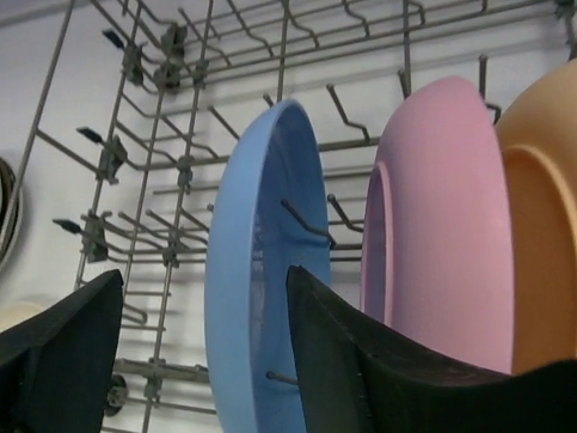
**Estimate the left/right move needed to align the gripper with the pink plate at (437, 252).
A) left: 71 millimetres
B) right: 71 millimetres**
B)

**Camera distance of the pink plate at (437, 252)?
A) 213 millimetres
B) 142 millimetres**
B)

